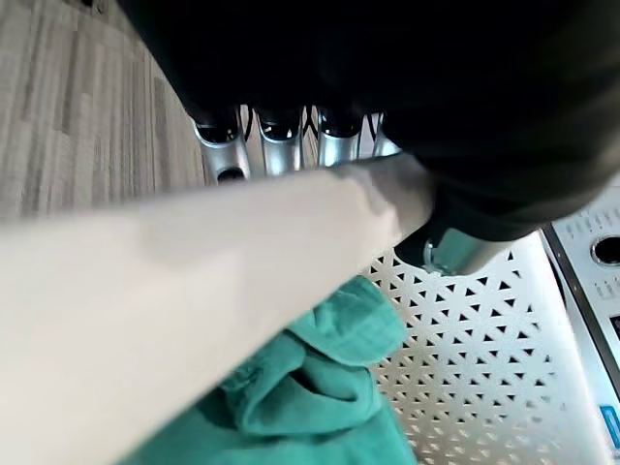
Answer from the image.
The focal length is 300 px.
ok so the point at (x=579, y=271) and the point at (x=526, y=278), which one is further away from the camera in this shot the point at (x=579, y=271)
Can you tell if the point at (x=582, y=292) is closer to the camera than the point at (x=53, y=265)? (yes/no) no
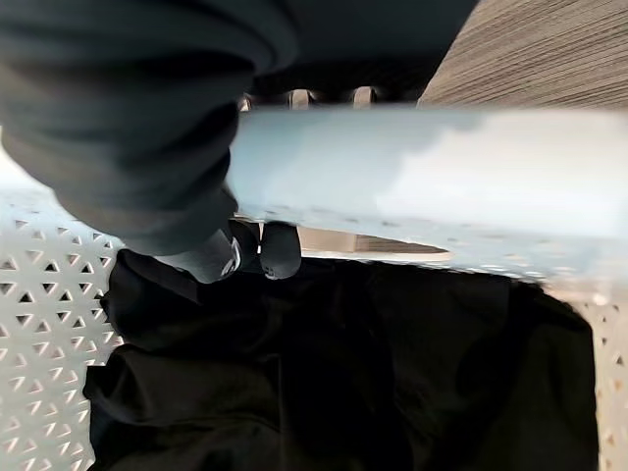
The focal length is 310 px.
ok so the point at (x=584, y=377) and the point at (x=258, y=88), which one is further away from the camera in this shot the point at (x=584, y=377)
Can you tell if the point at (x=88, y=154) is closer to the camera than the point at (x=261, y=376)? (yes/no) yes
